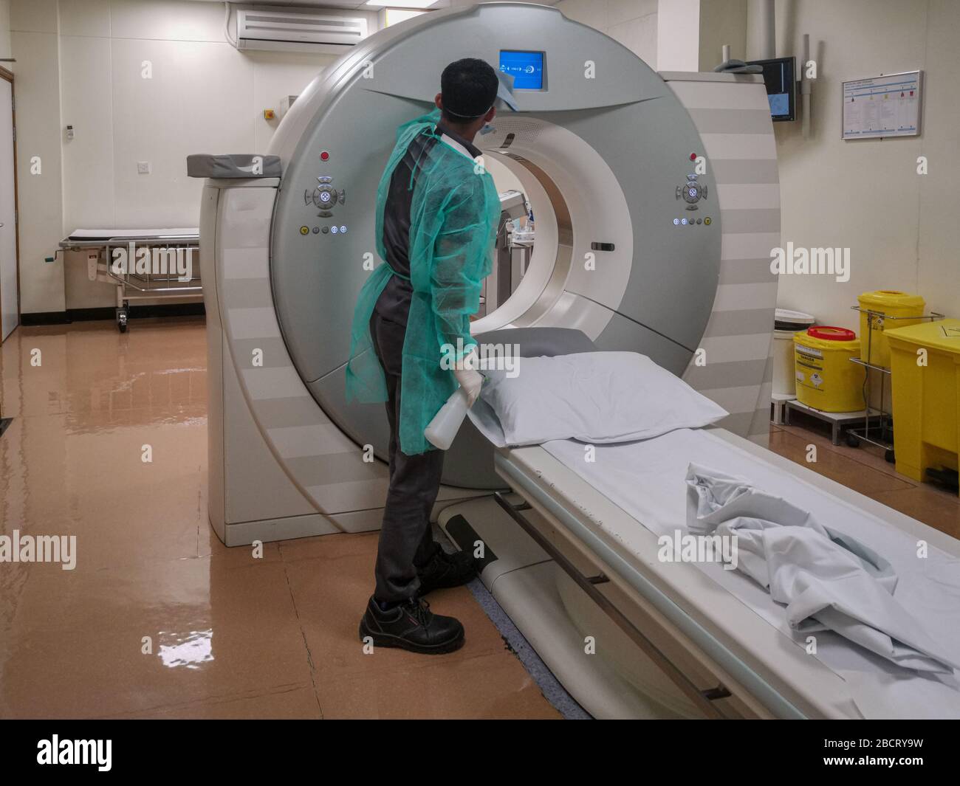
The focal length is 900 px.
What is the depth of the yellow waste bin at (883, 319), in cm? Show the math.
Endpoints: (886, 290), (886, 369)
Physical span: about 32.0 cm
Span in the image = 369 - 290 = 79 px
Distance = focal length * physical span / span in the image = 900 * 32.0 / 79 = 364.6 cm
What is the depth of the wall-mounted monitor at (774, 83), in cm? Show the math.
Endpoints: (773, 57), (773, 121)
Physical span: about 29.1 cm
Span in the image = 121 - 57 = 64 px
Distance = focal length * physical span / span in the image = 900 * 29.1 / 64 = 409.2 cm
